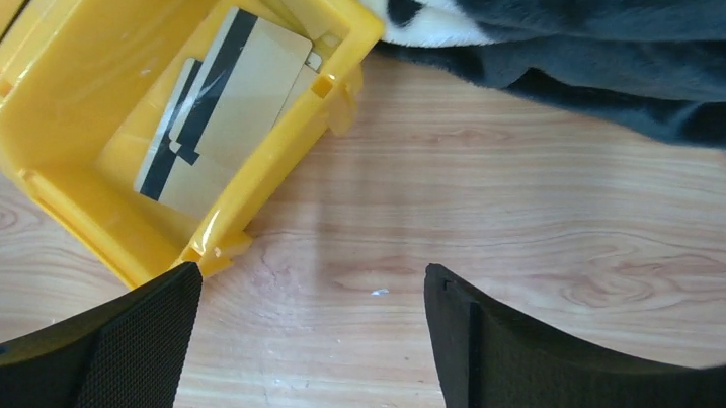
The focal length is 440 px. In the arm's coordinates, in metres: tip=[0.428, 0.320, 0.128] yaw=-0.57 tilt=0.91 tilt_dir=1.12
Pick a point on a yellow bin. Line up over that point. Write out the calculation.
Yellow bin: pixel (54, 94)
Where the gripper would land: (346, 258)
Error right in the image ≈ -0.132 m
Error up in the image ≈ 0.080 m
Image right, in the arm's axes = (cos(yaw), sin(yaw)) = (cos(-0.57), sin(-0.57)) = (0.842, -0.540)
Image up, in the arm's axes = (-sin(yaw), cos(yaw)) = (0.540, 0.842)
Move = error right × image right + error up × image up = -0.132 × (0.842, -0.540) + 0.080 × (0.540, 0.842) = (-0.068, 0.139) m
Goal = tip + move = (0.428, 0.320) + (-0.068, 0.139) = (0.360, 0.459) m
Length of the move = √((-0.068)² + 0.139²) = 0.155 m
Lined up before moving (within 0.02 m)? 0.155 ≥ 0.02, so no
